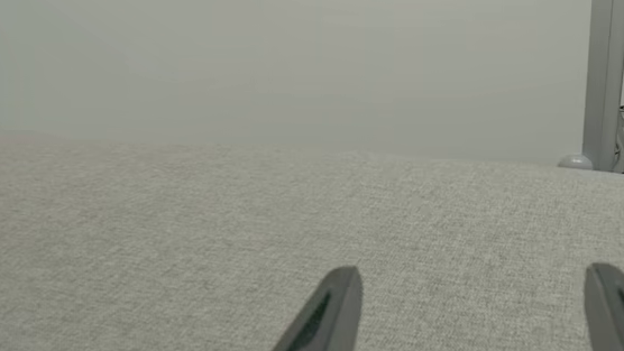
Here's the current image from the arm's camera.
Question: depth of pixel x=557, y=163
Report lengths in inches. Answer in JSON.
Answer: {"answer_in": 21.9}

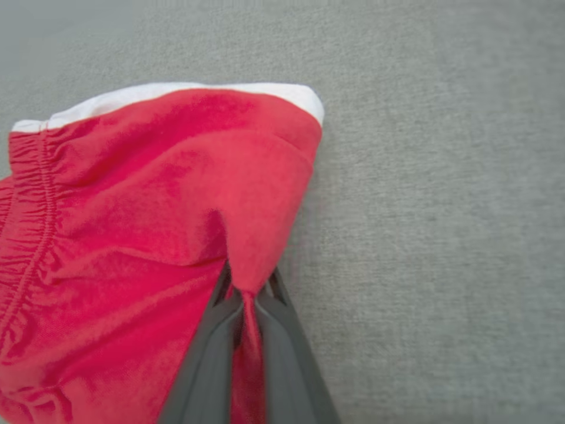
Question: depth of pixel x=217, y=37
Report lengths in inches. Answer in JSON.
Answer: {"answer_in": 8.0}

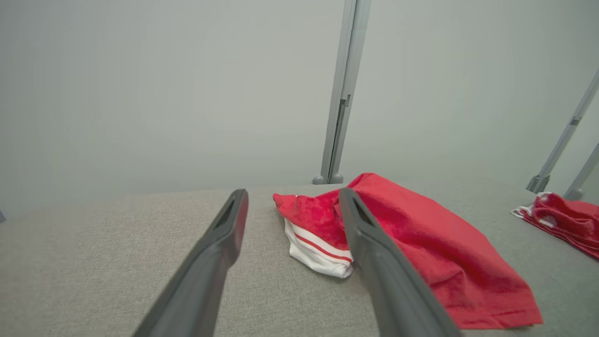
Question: depth of the red garment at x=421, y=243
Report lengths in inches. Answer in JSON.
Answer: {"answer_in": 8.4}

